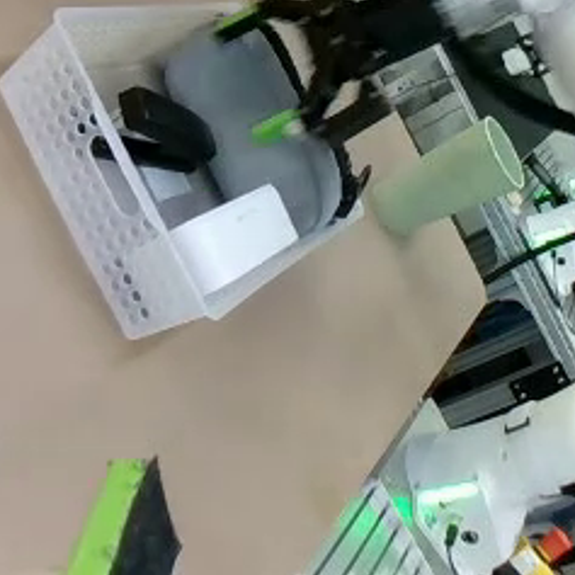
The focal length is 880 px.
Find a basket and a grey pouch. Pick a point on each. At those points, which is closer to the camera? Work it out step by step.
Basket: pixel (61, 88), depth ≈ 52.0 cm
Grey pouch: pixel (234, 83), depth ≈ 69.8 cm
Depths: 52.0 < 69.8
Answer: basket
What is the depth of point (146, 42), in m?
0.659
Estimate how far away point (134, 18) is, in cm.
59.4
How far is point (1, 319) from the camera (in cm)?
47.1
